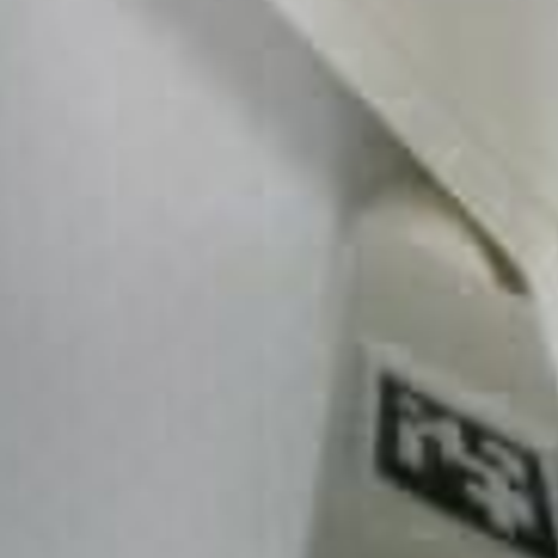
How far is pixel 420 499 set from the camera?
96mm

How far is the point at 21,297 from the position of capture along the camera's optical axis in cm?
19.4

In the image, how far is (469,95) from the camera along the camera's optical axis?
155mm

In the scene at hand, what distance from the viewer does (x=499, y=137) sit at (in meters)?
0.156

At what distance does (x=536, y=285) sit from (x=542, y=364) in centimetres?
2.5

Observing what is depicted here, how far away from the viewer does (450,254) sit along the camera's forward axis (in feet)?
0.529

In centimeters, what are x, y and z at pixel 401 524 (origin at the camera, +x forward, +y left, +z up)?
(9.1, -1.2, -1.3)

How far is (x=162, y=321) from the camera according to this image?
19.3 cm

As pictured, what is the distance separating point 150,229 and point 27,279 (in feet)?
0.078

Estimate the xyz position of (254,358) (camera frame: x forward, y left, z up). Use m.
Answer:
(0.192, 0.005, -0.009)

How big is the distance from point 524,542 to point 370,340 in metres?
0.033

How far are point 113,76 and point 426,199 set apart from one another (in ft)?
0.196

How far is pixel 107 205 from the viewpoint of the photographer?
0.626ft

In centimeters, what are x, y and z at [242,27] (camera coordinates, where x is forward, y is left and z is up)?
(18.4, 0.7, 2.6)

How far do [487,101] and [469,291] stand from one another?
1.8 cm

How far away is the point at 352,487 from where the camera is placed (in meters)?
0.093

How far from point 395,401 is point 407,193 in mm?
70

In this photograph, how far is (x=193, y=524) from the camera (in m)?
0.198
